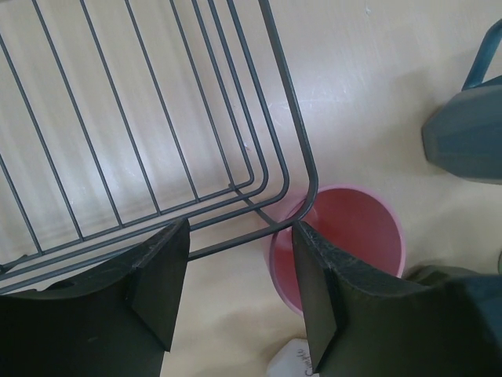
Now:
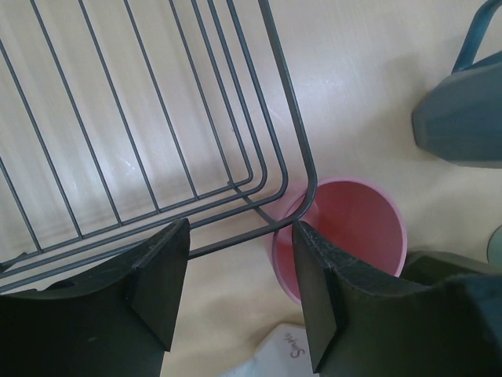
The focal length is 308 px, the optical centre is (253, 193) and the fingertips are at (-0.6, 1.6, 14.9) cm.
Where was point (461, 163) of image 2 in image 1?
[471, 179]
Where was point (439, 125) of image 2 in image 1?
[450, 141]
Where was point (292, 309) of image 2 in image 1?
[303, 323]
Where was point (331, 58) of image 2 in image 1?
[340, 72]
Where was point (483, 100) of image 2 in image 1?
[496, 119]
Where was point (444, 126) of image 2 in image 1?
[455, 142]
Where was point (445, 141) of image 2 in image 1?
[457, 158]
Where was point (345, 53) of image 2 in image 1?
[355, 67]
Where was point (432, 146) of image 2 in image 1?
[442, 161]
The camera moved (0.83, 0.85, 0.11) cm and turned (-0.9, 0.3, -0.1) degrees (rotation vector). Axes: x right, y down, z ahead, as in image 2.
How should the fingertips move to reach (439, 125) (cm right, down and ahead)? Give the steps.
Match in image 1: (450, 141)
Lens distortion: small
Without the rotation = (450, 141) rotated by (0.9, -0.3, 0.1) degrees = (448, 137)
Disparity in y = 137 - 125 = 12 px
Pixels from centre = 137 - 193 = -56 px
Depth = (focal length · move down - pixels from centre · move ahead) / disparity = (308 · 0.85 - (-56) · 0.11) / 12 = (261.8 - (-6.16)) / 12 = 267.96 / 12 = 22.3 cm
Right of the camera ≈ 13.7 cm
Down from the camera ≈ -5.0 cm
Offset = (right, down, depth) - fingertips = (13.7, -5.0, 22.3) - (-0.6, 1.6, 14.9) = (14.3, -6.6, 7.4) cm
Would closing now pinch that exact spot? no
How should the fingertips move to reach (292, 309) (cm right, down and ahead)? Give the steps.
Match in image 1: (303, 323)
Lens distortion: small
Without the rotation = (303, 323) rotated by (0.9, -0.3, 0.1) degrees = (301, 317)
Disparity in x = 301 - 292 = 9 px, too small to triangulate
Depth ≈ 27.6 cm
Right of the camera = (x - centre x) · depth / focal length = (292 - 253) · 27.6 / 308 = 3.5 cm
Down from the camera = (y - centre y) · depth / focal length = (309 - 193) · 27.6 / 308 = 10.4 cm
Offset = (right, down, depth) - fingertips = (3.5, 10.4, 27.6) - (-0.6, 1.6, 14.9) = (4.1, 8.8, 12.7) cm
Would closing now pinch that exact spot? no
